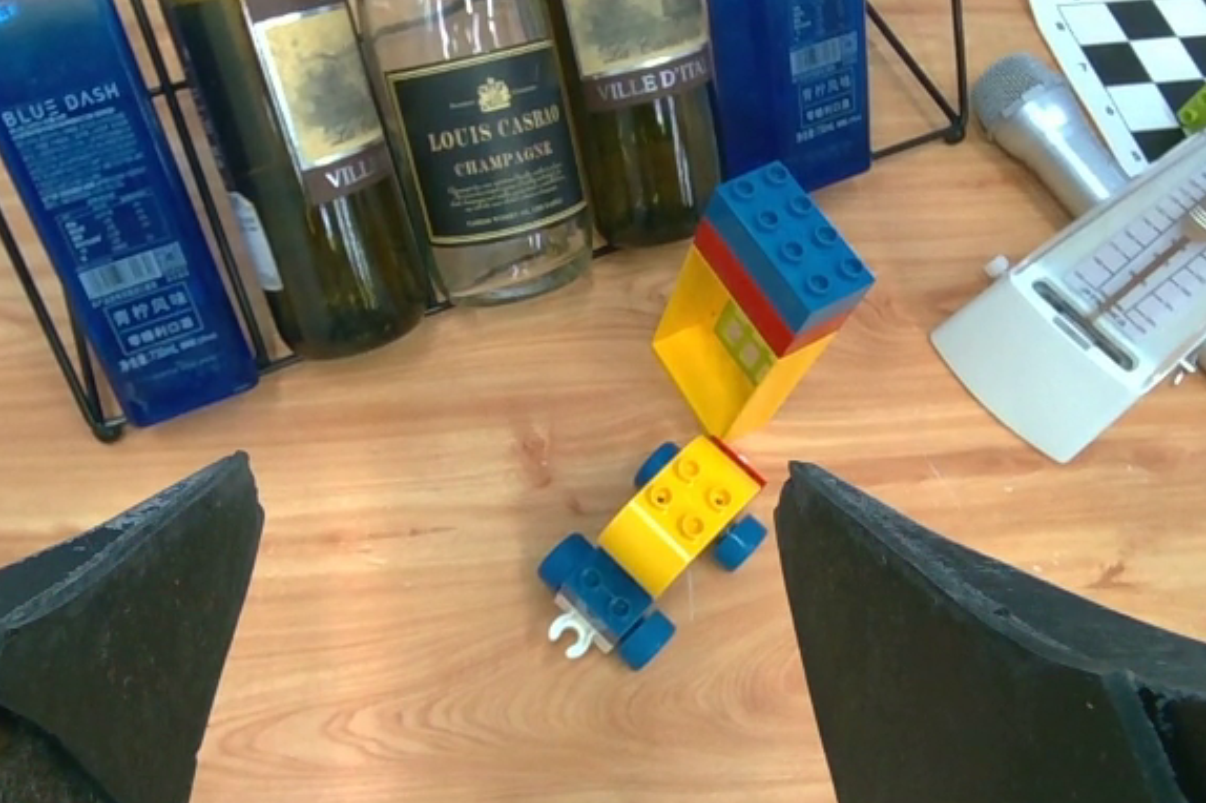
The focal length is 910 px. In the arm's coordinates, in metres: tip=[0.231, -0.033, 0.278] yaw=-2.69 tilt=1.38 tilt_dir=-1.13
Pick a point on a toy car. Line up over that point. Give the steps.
Toy car: pixel (656, 537)
Where the gripper would land: (489, 708)
Offset right in the picture ≈ 0.060 m
Offset up in the picture ≈ 0.050 m
Picture right, in the arm's axes = (cos(yaw), sin(yaw)) = (cos(-2.69), sin(-2.69)) = (-0.900, -0.436)
Picture up, in the arm's axes = (-sin(yaw), cos(yaw)) = (0.436, -0.900)
Move = offset right * picture right + offset up * picture up = 0.060 * (-0.900, -0.436) + 0.050 * (0.436, -0.900) = (-0.032, -0.071) m
New position = tip + move = (0.231, -0.033) + (-0.032, -0.071) = (0.199, -0.104) m
Distance to move = sqrt((-0.032)^2 + (-0.071)^2) = 0.078 m
Lined up to begin with (within 0.02 m)? 0.078 >= 0.02, so no
